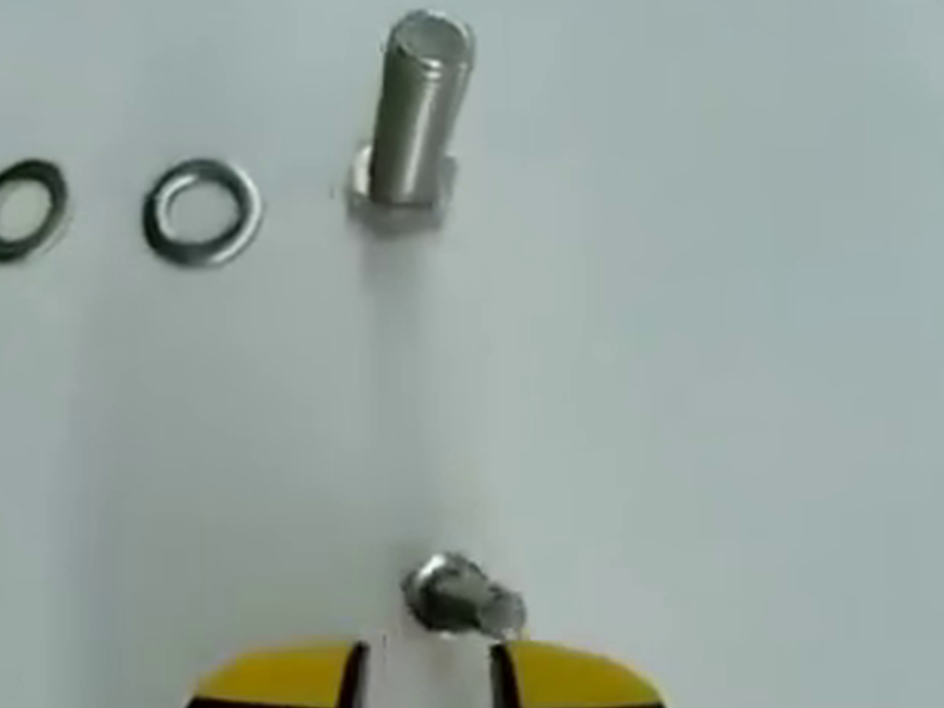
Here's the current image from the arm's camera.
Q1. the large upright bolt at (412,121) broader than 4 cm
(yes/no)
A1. no

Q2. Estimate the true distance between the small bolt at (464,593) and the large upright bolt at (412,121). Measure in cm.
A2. I'd say 11 cm.

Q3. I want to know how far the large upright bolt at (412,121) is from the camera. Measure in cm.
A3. About 14 cm.

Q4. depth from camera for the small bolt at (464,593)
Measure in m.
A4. Close to 0.15 m.

